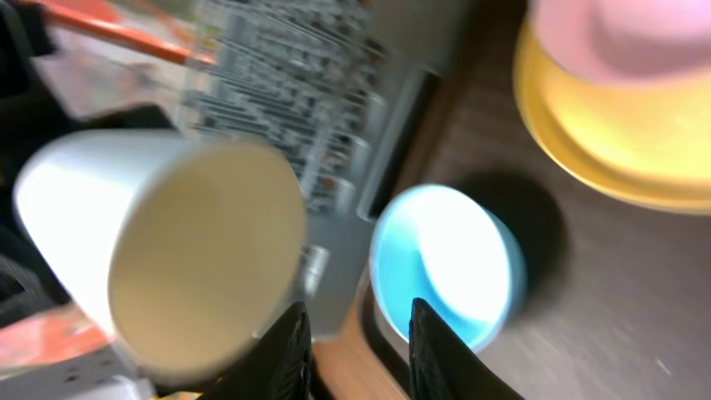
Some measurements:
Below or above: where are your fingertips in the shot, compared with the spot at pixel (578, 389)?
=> above
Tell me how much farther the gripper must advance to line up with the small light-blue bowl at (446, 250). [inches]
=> 7.4 in
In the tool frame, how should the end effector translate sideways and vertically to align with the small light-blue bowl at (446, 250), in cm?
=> right 7.8 cm / down 9.5 cm
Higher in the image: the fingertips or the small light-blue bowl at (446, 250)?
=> the small light-blue bowl at (446, 250)
